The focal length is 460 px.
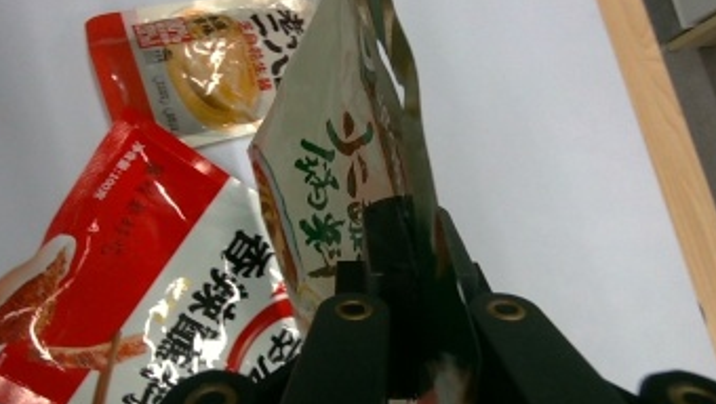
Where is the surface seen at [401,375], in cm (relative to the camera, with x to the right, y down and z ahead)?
(0.8, 3.1, 8.1)

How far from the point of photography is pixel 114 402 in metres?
0.226

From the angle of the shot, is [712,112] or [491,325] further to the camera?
[712,112]

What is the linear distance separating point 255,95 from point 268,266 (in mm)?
103

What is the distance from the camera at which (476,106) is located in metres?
0.342

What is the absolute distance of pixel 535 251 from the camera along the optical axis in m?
0.331

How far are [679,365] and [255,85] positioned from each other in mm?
375

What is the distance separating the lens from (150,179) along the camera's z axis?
0.248 m

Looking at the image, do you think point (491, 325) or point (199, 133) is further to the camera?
point (199, 133)

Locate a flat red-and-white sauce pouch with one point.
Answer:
(127,291)

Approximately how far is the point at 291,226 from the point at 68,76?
0.183 meters

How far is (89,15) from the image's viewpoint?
272 mm

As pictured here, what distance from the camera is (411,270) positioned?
0.083m

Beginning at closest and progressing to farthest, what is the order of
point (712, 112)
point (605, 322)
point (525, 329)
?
point (525, 329) → point (605, 322) → point (712, 112)

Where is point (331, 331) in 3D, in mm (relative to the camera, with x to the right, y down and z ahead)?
(-4, 19, 65)

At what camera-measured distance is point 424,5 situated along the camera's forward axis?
347 millimetres

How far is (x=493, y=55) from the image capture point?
35.8 cm

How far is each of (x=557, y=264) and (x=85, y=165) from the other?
31.5cm
